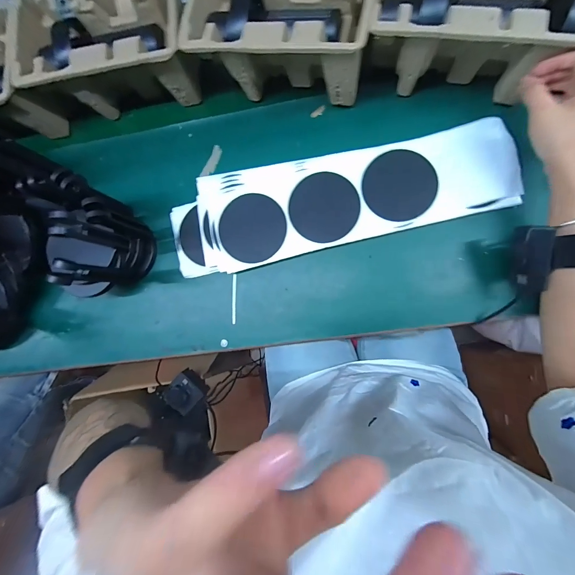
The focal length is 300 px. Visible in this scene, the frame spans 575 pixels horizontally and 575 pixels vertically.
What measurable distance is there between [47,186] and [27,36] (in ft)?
0.780

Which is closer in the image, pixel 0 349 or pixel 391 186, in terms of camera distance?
pixel 391 186

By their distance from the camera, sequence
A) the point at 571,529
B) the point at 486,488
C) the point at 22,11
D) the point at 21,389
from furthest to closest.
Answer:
the point at 21,389, the point at 22,11, the point at 486,488, the point at 571,529

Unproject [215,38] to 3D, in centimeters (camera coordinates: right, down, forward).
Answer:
(-8.8, -30.8, 35.0)

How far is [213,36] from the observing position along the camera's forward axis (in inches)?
13.61

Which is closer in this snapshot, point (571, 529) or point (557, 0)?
point (571, 529)

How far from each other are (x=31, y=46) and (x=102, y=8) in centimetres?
11.4

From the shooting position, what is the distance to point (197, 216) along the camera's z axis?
42.3cm

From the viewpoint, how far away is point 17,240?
0.414m

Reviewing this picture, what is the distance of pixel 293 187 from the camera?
401 mm

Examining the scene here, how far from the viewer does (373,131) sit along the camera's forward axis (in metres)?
0.449

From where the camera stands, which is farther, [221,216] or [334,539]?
[221,216]

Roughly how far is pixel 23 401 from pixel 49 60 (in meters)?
0.753

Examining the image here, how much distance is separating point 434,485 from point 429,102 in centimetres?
46.0

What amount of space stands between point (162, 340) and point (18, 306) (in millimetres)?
217

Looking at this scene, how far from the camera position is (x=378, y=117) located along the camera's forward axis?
434mm

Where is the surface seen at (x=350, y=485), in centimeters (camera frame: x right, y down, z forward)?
(2.4, 7.5, 11.9)

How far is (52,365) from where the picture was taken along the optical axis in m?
0.464

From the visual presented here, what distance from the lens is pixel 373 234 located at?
0.386 m

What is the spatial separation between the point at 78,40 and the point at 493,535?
72.7 cm

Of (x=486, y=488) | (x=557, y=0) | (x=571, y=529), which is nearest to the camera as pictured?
(x=571, y=529)

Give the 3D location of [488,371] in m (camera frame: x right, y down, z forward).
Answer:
(0.629, 0.257, 0.948)

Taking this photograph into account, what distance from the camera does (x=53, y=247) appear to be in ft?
1.337
